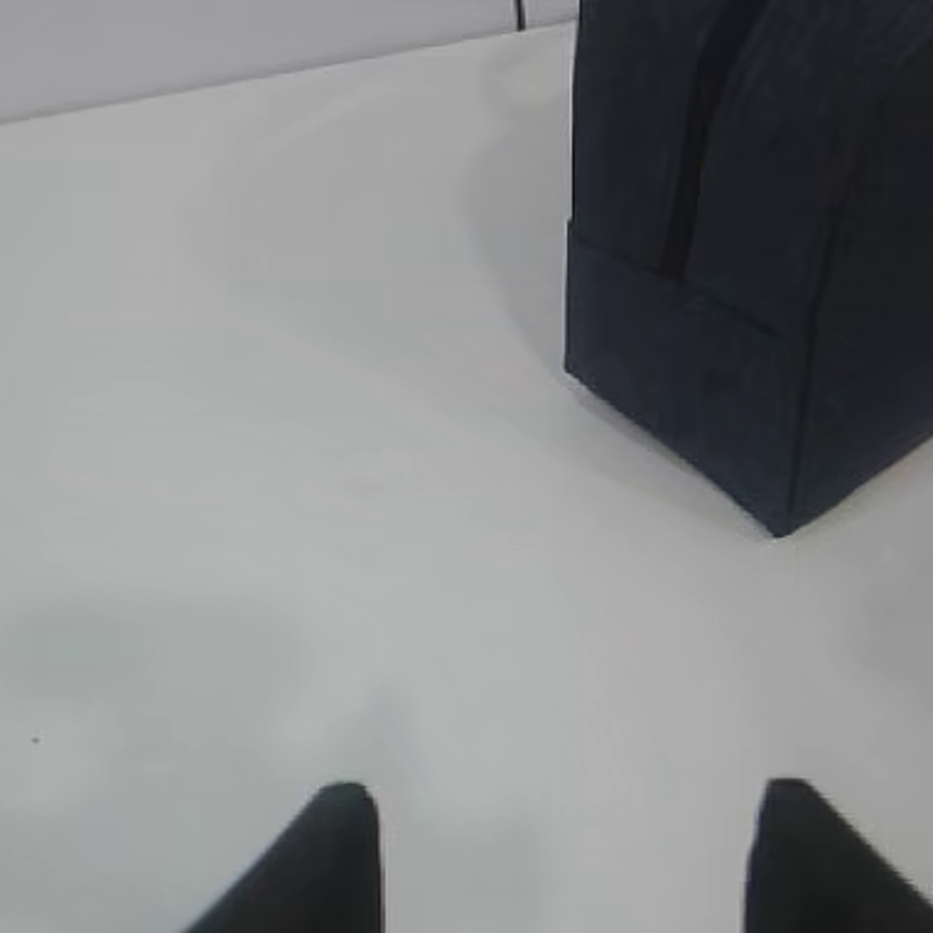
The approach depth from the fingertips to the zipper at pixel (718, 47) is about 9.8 in.
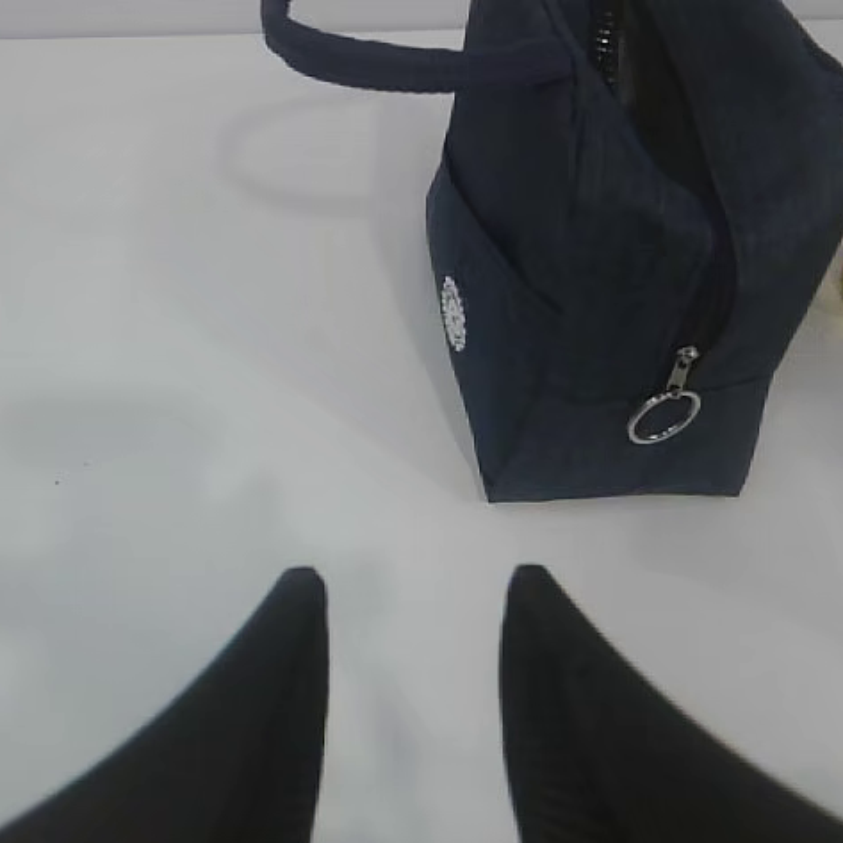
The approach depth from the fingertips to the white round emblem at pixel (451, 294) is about 11.7 in.
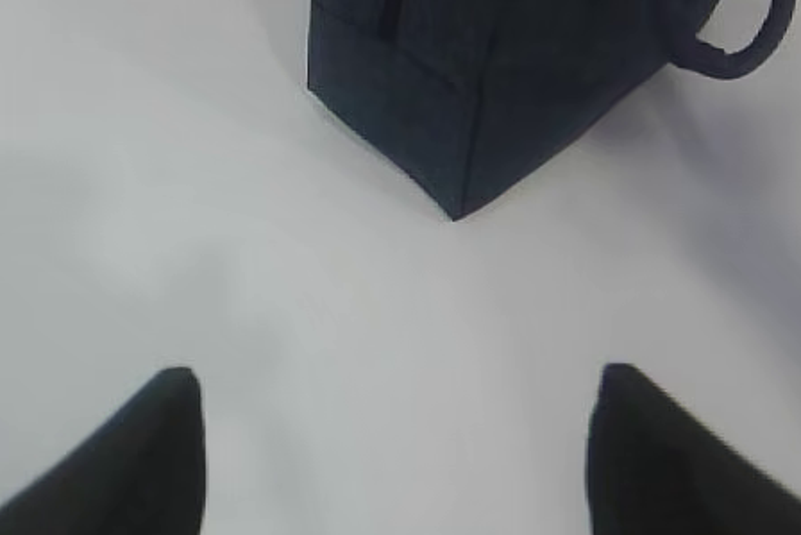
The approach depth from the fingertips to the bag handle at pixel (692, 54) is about 9.9 in.
